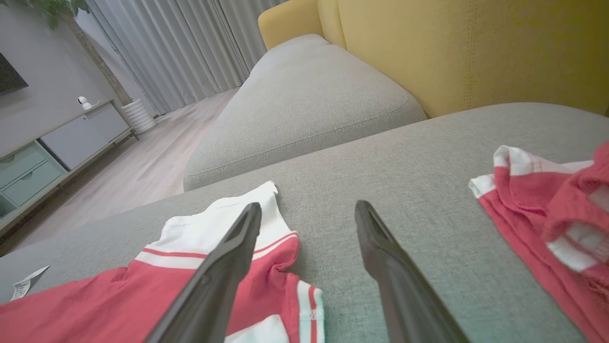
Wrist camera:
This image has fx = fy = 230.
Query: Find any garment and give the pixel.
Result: (95, 305)
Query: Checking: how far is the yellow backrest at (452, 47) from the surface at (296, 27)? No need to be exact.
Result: It comes to 2.30 m.
